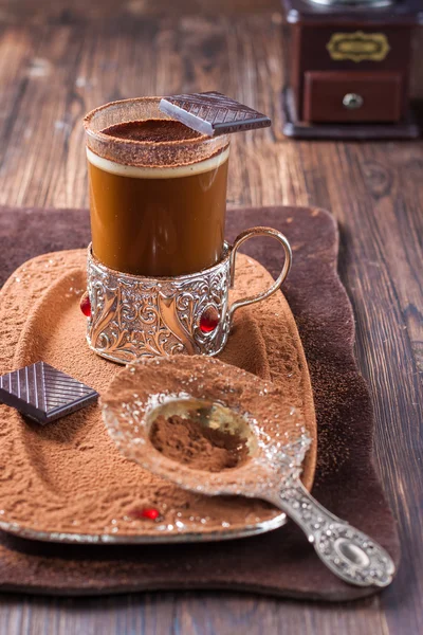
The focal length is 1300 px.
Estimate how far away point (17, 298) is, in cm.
65.7
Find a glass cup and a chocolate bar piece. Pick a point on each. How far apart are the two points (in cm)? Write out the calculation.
Glass cup: at (155, 195), depth ≈ 57.7 cm
Chocolate bar piece: at (213, 113), depth ≈ 57.2 cm
Offset in the image plane ≈ 4.3 cm
Depth offset = 57.7 − 57.2 = 0.5 cm
Total distance = √(offset in the image plane² + depth offset²) = √(4.3² + 0.5²) = 4.3 cm
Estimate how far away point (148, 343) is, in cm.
61.3
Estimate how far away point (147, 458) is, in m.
0.52
